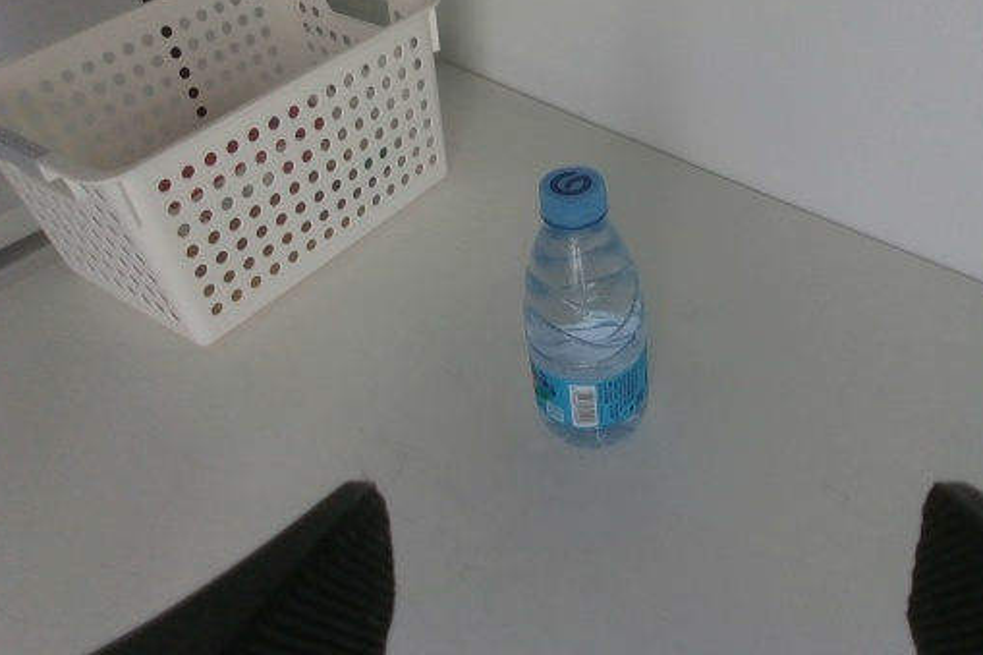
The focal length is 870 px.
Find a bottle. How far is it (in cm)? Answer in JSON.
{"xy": [582, 284], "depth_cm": 42.1}
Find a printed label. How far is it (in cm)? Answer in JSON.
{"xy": [582, 404], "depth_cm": 45.9}
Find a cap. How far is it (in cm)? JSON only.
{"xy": [574, 184], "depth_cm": 40.8}
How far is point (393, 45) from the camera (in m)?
0.591
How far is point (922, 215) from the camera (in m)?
0.576
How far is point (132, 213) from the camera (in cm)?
47.8
